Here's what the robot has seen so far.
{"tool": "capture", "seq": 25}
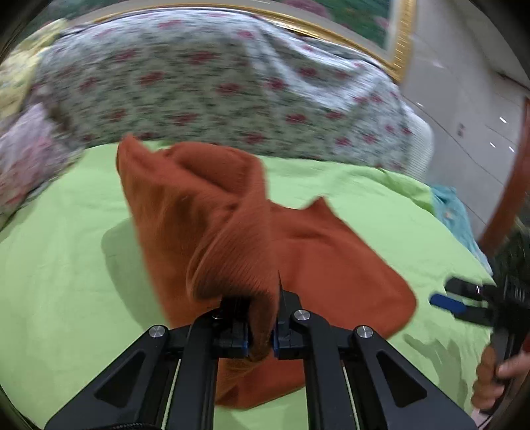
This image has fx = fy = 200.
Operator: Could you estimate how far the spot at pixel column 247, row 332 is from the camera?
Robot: Around 72 mm.
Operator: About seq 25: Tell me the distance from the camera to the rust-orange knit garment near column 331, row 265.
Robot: Around 268 mm.
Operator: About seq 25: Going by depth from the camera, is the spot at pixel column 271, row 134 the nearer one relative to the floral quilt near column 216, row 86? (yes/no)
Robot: No.
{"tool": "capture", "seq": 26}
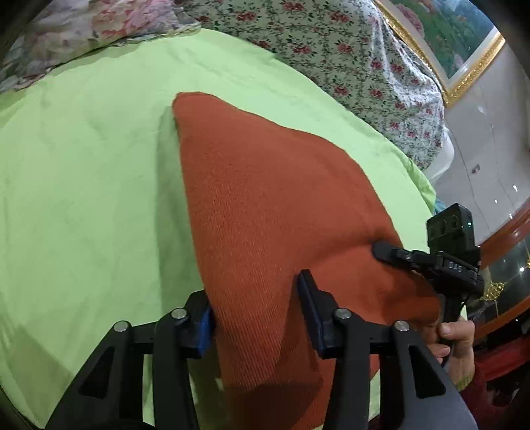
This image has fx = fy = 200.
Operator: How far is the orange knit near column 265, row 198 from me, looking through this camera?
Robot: Around 135 mm.
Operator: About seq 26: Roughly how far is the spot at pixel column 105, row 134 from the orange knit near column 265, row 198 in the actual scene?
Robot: Around 163 mm.
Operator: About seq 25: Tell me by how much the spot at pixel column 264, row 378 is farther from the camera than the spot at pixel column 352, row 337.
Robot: Around 90 mm.
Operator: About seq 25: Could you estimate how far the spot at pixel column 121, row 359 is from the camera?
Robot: Around 46 mm.
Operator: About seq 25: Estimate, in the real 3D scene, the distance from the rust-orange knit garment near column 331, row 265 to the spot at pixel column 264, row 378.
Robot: Around 174 mm.
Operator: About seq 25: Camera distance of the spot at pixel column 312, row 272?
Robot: Around 257 mm.
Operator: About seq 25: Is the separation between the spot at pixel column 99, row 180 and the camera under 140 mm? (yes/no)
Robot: No.
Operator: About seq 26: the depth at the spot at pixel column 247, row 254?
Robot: Around 108 mm.
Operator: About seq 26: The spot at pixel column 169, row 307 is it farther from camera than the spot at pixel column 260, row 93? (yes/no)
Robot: No.
